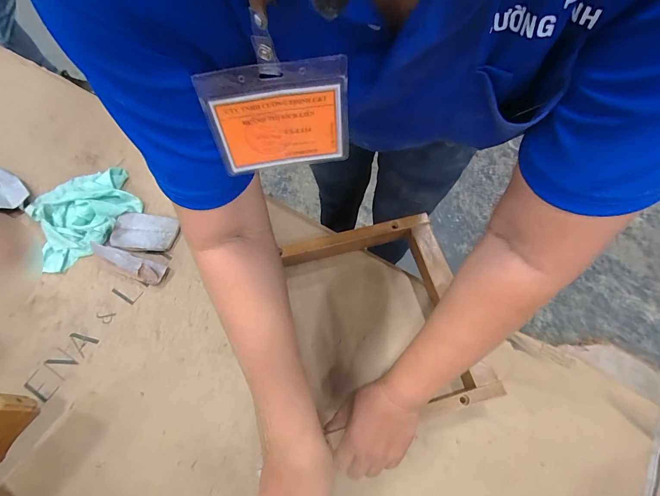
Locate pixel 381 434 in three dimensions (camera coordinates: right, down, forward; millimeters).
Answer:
(61, 220, 399)

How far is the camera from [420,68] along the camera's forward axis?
231 millimetres

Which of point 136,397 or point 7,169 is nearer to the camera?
point 136,397

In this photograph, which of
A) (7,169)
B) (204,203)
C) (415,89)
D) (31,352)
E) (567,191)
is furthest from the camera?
(7,169)

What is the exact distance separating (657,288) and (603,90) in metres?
1.622

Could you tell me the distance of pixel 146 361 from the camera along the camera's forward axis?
1.642 feet

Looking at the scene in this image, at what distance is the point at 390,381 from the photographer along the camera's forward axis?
0.400 meters

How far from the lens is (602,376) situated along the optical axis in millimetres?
512

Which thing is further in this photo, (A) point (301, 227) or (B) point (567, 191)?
(A) point (301, 227)

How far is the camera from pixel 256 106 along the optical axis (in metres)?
0.237

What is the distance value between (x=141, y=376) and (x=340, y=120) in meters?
0.464

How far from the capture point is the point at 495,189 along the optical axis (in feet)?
4.762

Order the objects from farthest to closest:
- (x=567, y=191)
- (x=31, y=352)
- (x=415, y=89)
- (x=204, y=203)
(x=31, y=352) → (x=204, y=203) → (x=415, y=89) → (x=567, y=191)

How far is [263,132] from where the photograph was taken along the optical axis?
256 mm

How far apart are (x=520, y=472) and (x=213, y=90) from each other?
574 mm

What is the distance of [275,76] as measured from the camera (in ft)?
0.731

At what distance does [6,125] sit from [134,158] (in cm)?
26.3

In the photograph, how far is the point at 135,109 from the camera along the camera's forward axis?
22.9cm

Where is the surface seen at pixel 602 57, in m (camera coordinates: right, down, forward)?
(0.145, -0.101, 0.180)

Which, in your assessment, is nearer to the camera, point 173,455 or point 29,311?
point 173,455

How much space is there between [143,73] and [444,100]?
0.675ft

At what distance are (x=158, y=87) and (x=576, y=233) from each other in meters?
0.305

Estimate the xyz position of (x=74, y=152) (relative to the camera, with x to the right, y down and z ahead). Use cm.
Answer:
(-48.1, -18.0, 63.6)
